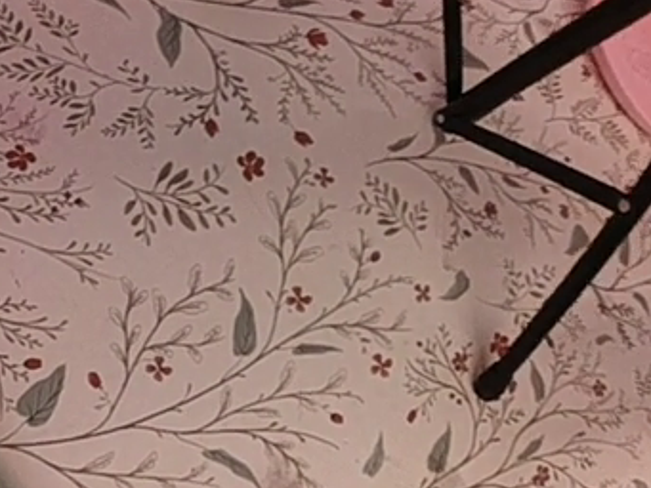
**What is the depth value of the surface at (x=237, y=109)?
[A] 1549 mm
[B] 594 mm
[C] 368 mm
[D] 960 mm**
C

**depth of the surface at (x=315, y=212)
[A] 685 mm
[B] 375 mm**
B

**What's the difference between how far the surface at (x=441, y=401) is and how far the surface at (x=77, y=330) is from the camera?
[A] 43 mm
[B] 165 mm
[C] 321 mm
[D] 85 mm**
D

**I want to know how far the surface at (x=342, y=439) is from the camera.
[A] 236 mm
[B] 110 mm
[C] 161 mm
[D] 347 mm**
D

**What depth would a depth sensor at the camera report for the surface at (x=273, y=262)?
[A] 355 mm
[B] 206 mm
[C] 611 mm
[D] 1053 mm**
A

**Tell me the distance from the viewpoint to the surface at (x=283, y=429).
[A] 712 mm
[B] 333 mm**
B

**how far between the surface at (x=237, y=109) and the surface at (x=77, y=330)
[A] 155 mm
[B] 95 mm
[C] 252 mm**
A

